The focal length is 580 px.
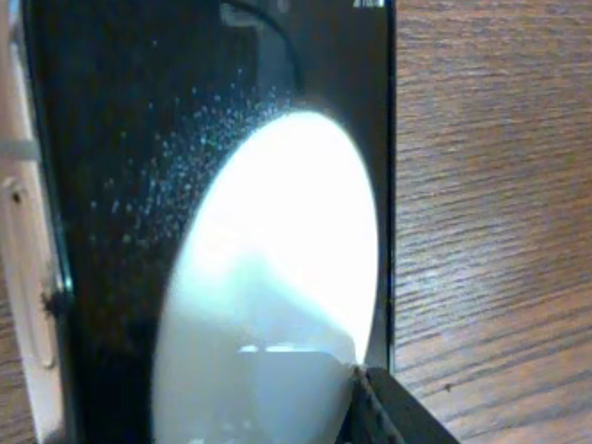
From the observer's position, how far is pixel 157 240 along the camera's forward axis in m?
0.070

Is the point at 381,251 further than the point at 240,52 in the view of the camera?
Yes

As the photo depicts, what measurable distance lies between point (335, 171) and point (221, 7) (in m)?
0.031

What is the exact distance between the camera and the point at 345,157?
92mm

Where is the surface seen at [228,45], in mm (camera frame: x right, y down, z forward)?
(-9, -23, 73)

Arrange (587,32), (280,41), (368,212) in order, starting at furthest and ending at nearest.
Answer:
(587,32) → (368,212) → (280,41)

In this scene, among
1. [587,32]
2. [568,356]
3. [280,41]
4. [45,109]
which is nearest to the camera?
[45,109]

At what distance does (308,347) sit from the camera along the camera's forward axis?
0.090 m

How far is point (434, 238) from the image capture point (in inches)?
4.70

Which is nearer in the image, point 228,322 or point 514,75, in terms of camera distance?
point 228,322

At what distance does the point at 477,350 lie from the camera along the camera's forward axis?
0.133 meters

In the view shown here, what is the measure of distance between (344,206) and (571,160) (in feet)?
0.221

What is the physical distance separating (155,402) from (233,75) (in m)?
0.043

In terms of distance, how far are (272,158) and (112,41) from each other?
0.027 meters

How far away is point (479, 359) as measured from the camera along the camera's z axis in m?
0.134

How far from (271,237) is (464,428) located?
0.084m

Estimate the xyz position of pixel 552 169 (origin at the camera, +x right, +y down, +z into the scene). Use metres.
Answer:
(0.056, -0.012, 0.130)

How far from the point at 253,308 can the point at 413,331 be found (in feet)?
0.172

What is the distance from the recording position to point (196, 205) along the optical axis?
73 millimetres

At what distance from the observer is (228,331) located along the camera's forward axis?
8.0cm

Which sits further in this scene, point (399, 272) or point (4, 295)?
point (399, 272)

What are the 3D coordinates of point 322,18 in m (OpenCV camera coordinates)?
(0.004, -0.031, 0.085)

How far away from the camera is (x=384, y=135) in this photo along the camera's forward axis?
102mm
